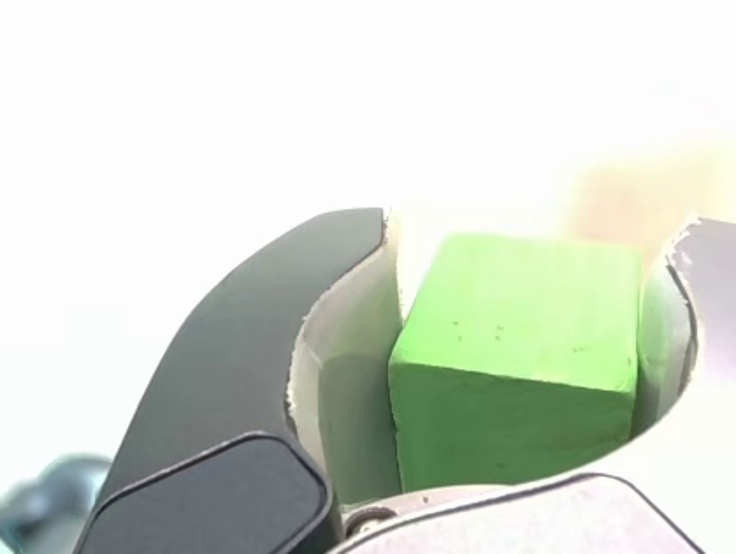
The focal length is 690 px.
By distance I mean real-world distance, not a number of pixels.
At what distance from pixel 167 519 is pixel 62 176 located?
0.256 metres

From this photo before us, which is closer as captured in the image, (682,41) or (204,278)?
(682,41)

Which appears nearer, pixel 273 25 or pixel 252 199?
pixel 273 25

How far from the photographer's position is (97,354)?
1.114 ft

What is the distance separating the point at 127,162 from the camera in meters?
0.278

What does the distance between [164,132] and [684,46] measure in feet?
0.605

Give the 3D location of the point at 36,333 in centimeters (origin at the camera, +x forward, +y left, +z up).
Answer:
(34.4, 16.4, -2.8)

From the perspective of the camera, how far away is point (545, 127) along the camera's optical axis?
8.74 inches

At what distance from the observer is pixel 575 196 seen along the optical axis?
230mm

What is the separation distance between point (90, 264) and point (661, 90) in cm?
24.4

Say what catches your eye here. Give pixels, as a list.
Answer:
- green cube (517, 361)

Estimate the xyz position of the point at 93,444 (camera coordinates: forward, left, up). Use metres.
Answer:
(0.377, 0.149, -0.091)

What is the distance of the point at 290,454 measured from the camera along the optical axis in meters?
0.071

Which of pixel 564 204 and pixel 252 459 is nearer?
pixel 252 459

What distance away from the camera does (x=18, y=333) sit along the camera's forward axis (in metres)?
0.348

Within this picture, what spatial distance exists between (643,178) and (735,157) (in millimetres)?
28

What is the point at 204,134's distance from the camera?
261 mm

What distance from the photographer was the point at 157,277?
0.993 ft
